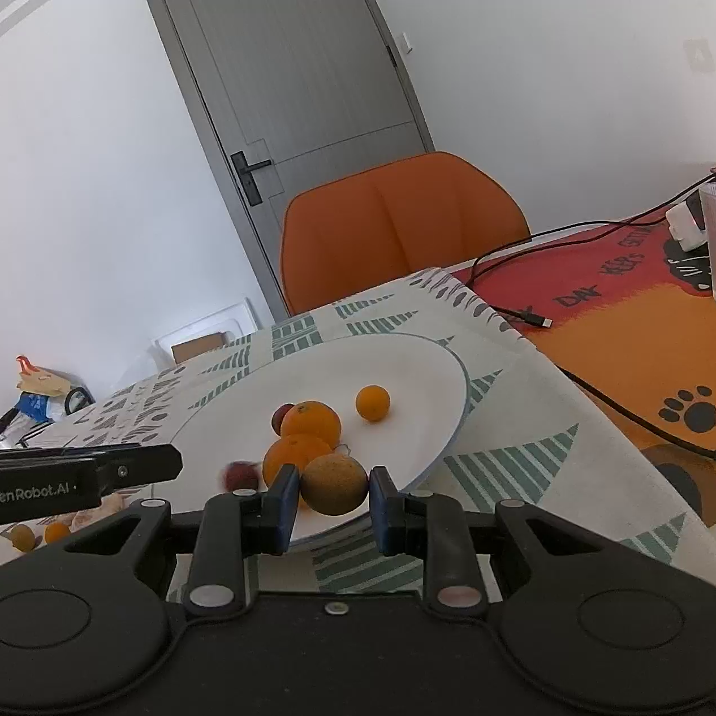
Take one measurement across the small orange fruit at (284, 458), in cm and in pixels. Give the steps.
Actual span ≈ 3.8 cm
Edge pixels: (262, 473), (318, 437)
Span in pixels = √((318 - 262)² + (473 - 437)²) = 67 px
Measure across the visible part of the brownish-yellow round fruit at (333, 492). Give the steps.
Actual span ≈ 2.0 cm
Edge pixels: (333, 453), (333, 515)
Span in pixels = 515 - 453 = 62 px
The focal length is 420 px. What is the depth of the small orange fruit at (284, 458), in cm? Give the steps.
Distance from the camera = focal length · actual span / span in pixels = 420 · 3.8 / 67 = 23.8 cm
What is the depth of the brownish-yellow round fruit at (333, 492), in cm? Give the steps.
Distance from the camera = focal length · actual span / span in pixels = 420 · 2.0 / 62 = 13.5 cm
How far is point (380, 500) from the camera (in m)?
0.107
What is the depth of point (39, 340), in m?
1.673
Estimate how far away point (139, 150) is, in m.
1.424
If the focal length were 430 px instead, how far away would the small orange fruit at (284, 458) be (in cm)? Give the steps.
Distance from the camera = focal length · actual span / span in pixels = 430 · 3.8 / 67 = 24.4 cm
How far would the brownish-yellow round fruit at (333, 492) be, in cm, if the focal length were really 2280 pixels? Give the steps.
Distance from the camera = focal length · actual span / span in pixels = 2280 · 2.0 / 62 = 73.5 cm
